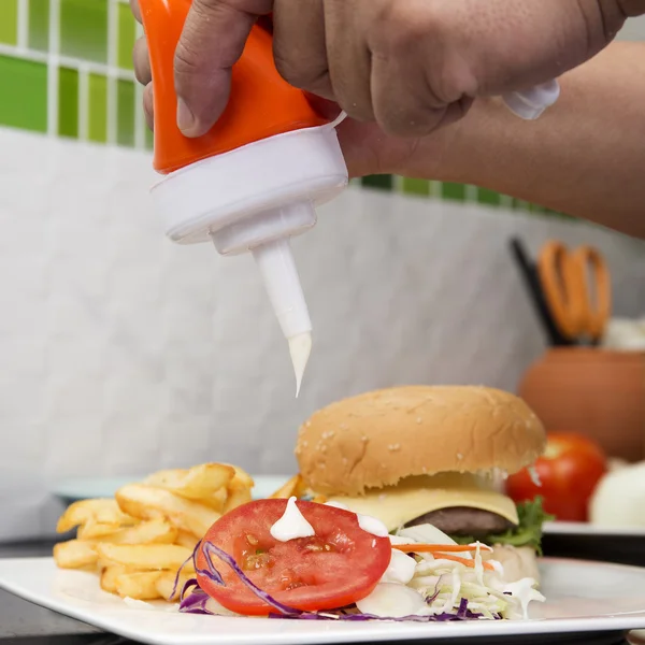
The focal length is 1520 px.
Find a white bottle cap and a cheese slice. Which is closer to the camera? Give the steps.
White bottle cap: at (259, 211), depth ≈ 47.3 cm
Cheese slice: at (430, 499), depth ≈ 64.2 cm
Compare the depths: 47.3 < 64.2
Answer: white bottle cap
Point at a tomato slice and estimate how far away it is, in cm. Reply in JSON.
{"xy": [296, 559], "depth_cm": 52.4}
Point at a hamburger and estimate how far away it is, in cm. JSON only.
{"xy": [431, 463], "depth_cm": 63.1}
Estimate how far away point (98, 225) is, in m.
0.82
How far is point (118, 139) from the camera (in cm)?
83.3
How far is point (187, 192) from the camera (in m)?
0.47
